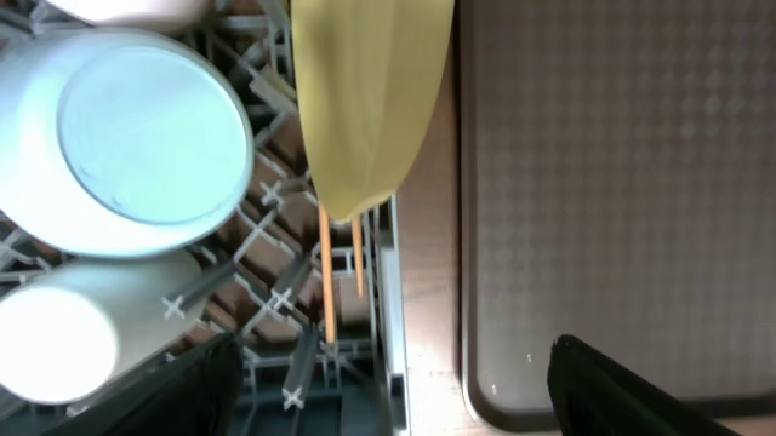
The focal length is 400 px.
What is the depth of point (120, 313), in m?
0.184
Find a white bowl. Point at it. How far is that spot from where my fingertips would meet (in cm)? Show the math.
Where the fingertips would meet: pixel (387, 358), depth ≈ 9.5 cm
White bowl: pixel (127, 139), depth ≈ 16.8 cm
Ahead = object depth − fingertip depth = 16.8 − 9.5 = 7.3 cm
Right of the fingertips ≈ -11.3 cm
Down from the fingertips ≈ -6.8 cm
Distance = √(ahead² + right² + down²) = √(7.3² + (-11.3)² + (-6.8)²) = 15.1 cm
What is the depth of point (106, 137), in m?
0.162
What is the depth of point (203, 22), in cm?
24.5
